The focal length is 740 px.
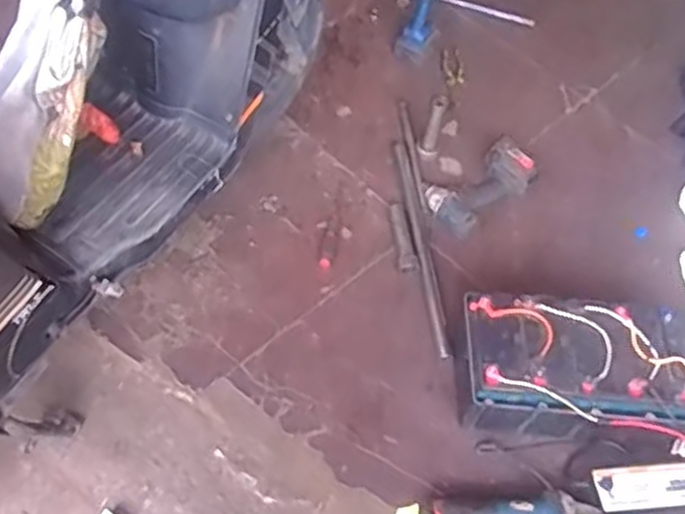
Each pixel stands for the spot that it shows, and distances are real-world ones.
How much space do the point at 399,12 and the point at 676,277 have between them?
948mm

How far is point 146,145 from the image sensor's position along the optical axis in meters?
1.261

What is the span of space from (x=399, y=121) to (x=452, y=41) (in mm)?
333

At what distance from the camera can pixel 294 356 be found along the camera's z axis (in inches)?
56.87

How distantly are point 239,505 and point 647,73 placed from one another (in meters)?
1.456

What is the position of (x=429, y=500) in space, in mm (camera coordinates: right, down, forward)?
(143, 411, 1294)

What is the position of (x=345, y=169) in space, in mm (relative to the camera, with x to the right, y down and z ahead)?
(3, -201, 1699)

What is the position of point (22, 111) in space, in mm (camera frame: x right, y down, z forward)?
(-472, -216, 1043)

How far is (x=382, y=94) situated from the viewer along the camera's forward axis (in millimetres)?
1818

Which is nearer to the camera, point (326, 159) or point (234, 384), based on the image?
point (234, 384)

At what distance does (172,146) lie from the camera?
49.84 inches

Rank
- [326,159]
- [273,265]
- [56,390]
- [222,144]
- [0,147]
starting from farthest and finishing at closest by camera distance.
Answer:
[326,159]
[273,265]
[56,390]
[222,144]
[0,147]

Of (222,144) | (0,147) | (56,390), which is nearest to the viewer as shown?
(0,147)

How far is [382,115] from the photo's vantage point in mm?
1790

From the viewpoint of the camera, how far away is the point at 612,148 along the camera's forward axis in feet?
5.849

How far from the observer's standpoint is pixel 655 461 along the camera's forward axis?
4.392 feet

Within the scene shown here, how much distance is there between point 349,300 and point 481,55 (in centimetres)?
81.2

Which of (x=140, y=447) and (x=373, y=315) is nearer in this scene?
(x=140, y=447)

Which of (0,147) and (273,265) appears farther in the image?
(273,265)

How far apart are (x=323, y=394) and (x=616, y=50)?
123.8 centimetres

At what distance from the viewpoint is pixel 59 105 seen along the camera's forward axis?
105.3 centimetres

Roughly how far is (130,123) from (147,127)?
0.034 meters

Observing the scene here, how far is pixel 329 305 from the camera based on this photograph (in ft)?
4.948
